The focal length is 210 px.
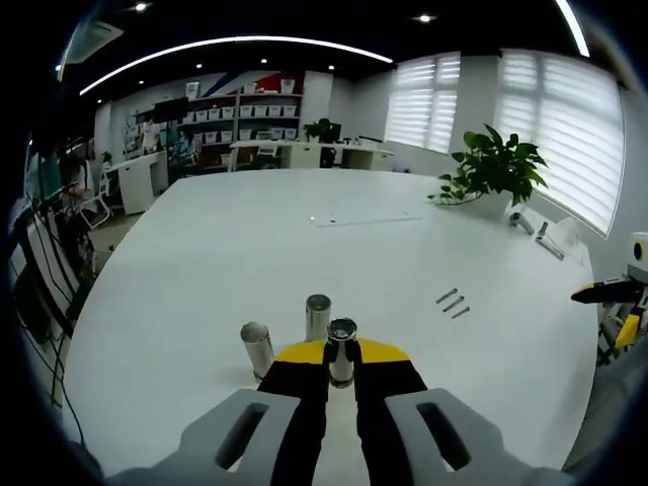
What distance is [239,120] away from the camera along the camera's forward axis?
3.77m

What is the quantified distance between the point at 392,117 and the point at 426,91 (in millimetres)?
1011

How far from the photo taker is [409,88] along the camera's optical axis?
2.97 meters

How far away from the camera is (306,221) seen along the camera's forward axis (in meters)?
0.44

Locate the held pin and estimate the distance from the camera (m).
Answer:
(341,343), 0.097 m

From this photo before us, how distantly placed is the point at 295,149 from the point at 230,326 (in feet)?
9.08

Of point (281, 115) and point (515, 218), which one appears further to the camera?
point (281, 115)

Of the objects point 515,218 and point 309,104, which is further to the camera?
point 309,104

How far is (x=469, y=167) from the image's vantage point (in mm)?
679

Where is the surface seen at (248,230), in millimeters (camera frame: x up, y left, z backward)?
(33, 170, -380)

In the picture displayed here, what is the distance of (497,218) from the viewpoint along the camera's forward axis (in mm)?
698

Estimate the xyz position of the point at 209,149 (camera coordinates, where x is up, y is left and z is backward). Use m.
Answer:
(2.188, 2.886, -3.788)

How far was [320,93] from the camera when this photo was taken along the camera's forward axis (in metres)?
4.23

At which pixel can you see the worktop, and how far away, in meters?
(201, 263), 0.276 meters

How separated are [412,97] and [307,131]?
1983 millimetres

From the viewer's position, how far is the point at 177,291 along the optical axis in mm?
220

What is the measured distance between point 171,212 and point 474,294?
0.67m

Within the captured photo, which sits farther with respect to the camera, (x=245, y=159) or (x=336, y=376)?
(x=245, y=159)

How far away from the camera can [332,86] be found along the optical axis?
427.7 centimetres
